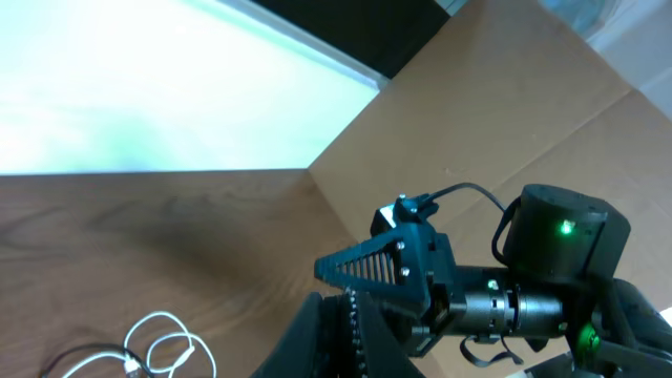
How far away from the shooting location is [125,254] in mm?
544

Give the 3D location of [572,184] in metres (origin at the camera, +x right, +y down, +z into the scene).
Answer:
(0.533, -0.012, 0.770)

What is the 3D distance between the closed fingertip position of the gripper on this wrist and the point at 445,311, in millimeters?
160

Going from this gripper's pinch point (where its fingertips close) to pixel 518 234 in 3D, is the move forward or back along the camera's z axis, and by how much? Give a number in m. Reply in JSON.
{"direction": "forward", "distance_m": 0.163}

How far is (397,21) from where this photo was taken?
0.892 metres

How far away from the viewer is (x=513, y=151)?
82.5cm

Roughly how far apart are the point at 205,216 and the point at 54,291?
29.4 cm

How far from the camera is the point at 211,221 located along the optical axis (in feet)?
2.355

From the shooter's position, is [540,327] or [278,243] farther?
[278,243]

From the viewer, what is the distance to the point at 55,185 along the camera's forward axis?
53.2cm

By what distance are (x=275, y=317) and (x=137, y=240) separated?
0.293 meters

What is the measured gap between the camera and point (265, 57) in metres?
0.611

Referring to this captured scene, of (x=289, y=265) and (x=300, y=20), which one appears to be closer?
(x=300, y=20)

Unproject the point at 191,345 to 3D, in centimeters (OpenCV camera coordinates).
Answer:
(-22.9, 24.4, 52.7)

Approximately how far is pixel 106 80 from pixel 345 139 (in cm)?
69.4

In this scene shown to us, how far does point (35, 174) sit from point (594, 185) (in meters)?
1.061

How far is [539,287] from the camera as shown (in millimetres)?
263

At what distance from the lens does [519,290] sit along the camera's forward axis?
0.855ft

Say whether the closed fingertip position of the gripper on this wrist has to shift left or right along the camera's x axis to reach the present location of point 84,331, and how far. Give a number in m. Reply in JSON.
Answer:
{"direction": "left", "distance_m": 0.332}

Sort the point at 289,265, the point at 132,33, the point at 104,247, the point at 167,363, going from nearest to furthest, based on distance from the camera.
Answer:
the point at 132,33, the point at 167,363, the point at 104,247, the point at 289,265

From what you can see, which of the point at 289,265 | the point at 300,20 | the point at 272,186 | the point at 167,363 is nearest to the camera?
the point at 167,363

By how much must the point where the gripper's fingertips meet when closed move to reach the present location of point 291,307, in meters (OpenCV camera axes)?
(-0.099, 0.217, 0.630)

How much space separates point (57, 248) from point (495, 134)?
0.895 metres

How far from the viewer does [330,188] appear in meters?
1.117

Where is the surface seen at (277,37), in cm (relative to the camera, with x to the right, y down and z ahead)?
(-10.5, -26.3, 58.8)

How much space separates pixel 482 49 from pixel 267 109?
1.791 ft
